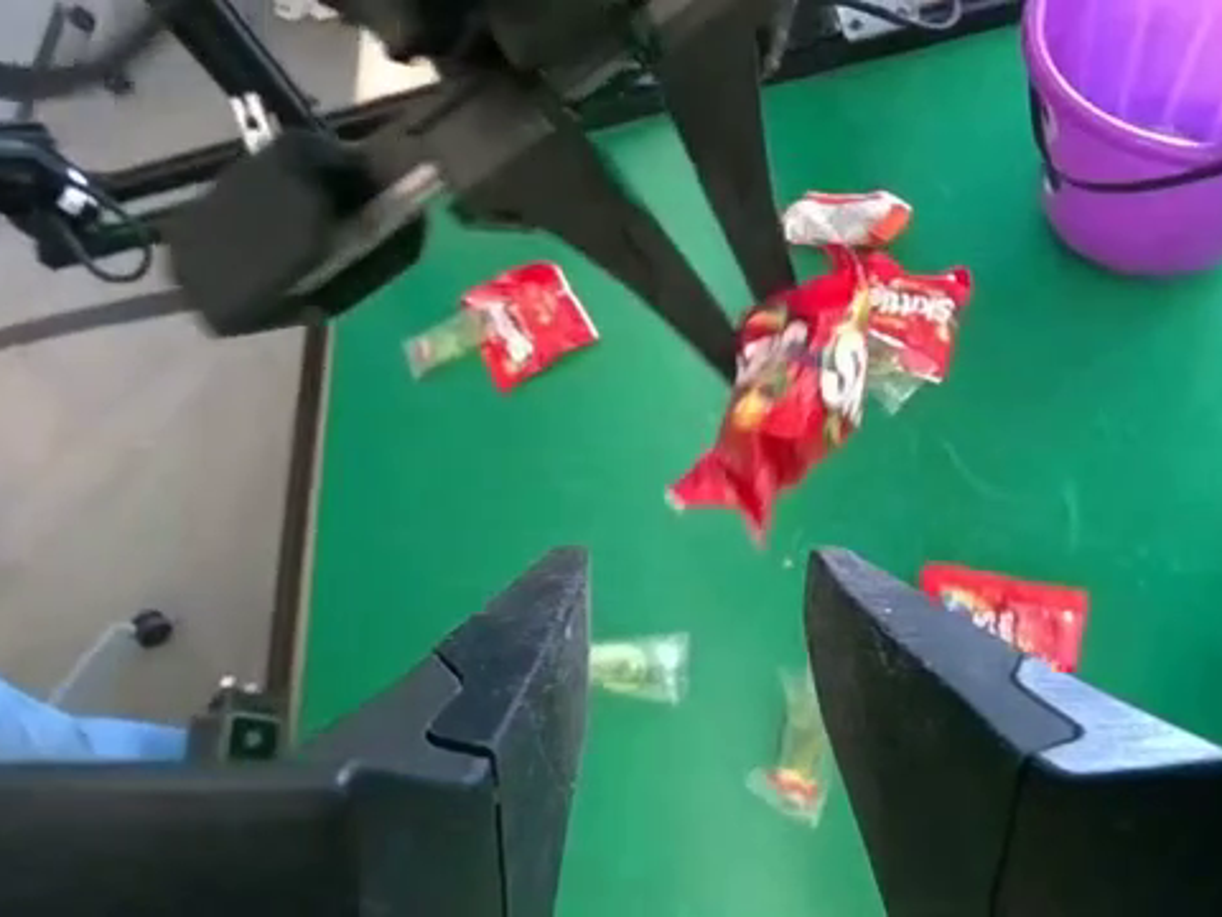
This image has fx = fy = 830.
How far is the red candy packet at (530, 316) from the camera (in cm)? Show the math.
Real span ≈ 6.9 cm
Opposite edges: (482, 344), (572, 293)
Span in pixels = sqrt((572 - 482)^2 + (344 - 293)^2) = 103 px
Depth = focal length * real span / span in pixels = 830 * 6.9 / 103 = 55.6 cm
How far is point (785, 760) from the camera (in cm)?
40.6
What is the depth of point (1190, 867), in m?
0.04
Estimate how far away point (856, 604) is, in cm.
8.7
